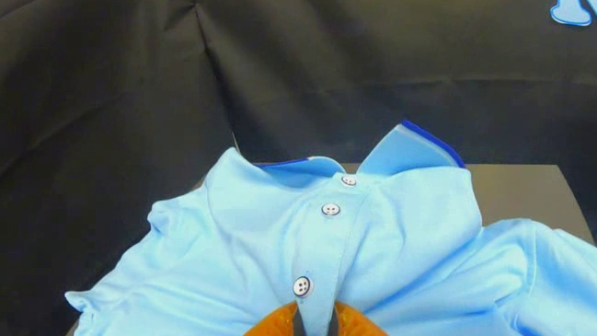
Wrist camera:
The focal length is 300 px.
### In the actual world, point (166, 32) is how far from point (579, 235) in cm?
Approximately 85.4 centimeters.

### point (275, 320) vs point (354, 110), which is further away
Point (354, 110) is the more distant one.

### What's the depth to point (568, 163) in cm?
56.4 centimeters.

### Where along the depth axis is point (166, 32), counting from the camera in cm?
Its depth is about 63.1 centimeters.

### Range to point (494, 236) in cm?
14.1 centimeters, roughly.

